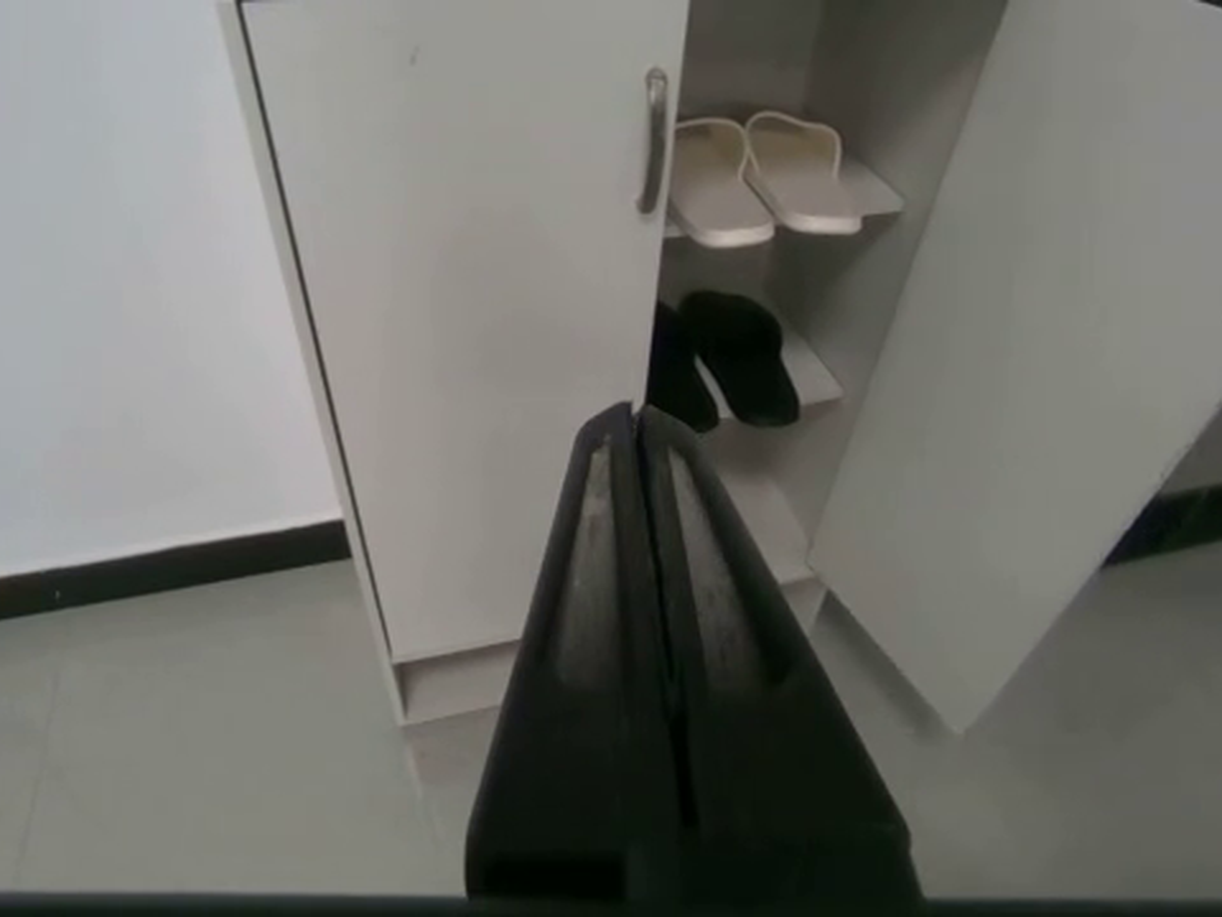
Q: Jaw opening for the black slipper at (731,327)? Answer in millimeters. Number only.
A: 95
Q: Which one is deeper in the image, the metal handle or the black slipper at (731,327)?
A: black slipper
